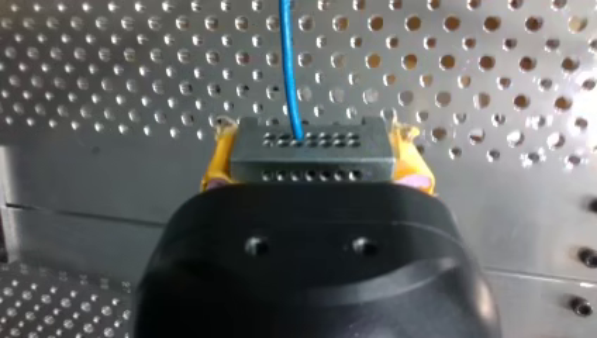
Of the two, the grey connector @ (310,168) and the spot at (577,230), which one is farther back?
The spot at (577,230)
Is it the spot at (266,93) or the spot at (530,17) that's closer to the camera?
The spot at (530,17)
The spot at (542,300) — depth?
0.248 m
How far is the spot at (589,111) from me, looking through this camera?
0.219 m
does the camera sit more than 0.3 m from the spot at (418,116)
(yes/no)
No
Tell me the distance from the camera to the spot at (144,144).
0.295 m
